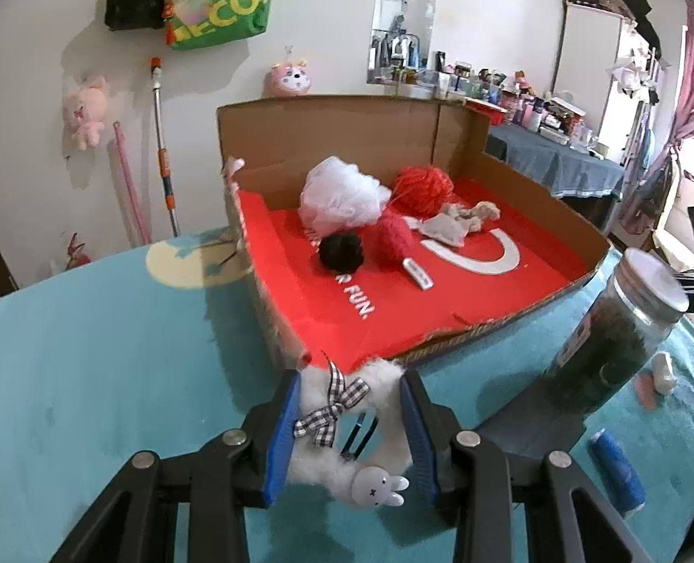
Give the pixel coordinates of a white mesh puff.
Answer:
[342,197]

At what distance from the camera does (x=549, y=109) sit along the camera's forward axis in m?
1.219

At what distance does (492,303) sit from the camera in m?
0.269

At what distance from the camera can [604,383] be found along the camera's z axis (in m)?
0.144

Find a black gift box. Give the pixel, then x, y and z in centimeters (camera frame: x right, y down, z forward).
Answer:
(535, 421), at (8.8, 6.4, 11.8)

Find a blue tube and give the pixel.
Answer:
[615, 473]

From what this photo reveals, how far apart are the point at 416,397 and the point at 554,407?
0.087 metres

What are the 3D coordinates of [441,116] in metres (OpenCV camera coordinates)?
(0.129, -0.230, 0.380)

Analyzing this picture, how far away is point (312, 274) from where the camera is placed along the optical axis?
28.3 centimetres

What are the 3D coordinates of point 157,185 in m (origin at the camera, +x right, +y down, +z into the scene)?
(-0.729, -0.378, 1.021)

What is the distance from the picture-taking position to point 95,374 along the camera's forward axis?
0.183 m

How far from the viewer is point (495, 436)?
11.3cm

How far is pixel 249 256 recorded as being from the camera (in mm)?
192

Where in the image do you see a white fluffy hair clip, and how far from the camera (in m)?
[350, 426], 0.109 m

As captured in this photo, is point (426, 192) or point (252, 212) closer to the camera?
point (252, 212)

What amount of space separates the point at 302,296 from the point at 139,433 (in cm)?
15.8

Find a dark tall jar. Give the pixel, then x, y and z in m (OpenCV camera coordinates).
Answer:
(608, 349), at (0.156, 0.038, 0.138)

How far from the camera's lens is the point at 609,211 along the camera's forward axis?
1.301 meters

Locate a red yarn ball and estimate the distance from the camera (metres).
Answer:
(422,189), 0.368 metres

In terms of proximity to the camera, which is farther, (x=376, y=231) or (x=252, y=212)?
(x=376, y=231)

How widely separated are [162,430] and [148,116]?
1.134 metres

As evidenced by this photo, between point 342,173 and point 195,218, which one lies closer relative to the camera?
point 342,173

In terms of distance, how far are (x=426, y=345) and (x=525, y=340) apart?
12.3 centimetres
